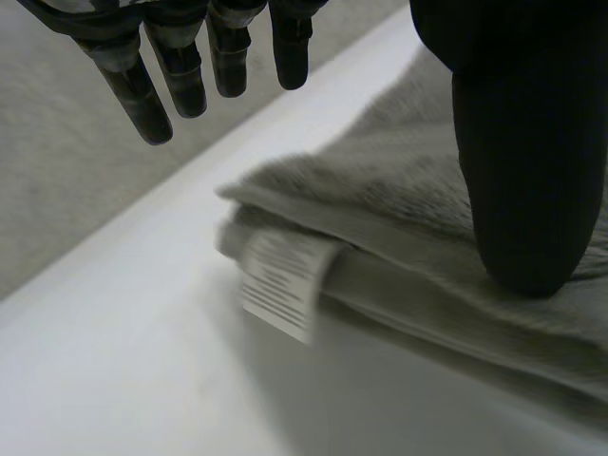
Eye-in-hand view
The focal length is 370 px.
The estimated depth of the point at (30, 206) from the camera is 55 centimeters.
Of the point at (370, 63) and the point at (17, 88), the one with the larger depth is the point at (370, 63).
Between the point at (275, 98) and the point at (66, 129), the nearer to the camera turns out to be the point at (66, 129).
The range from the camera to the point at (85, 161) is 57 centimeters.
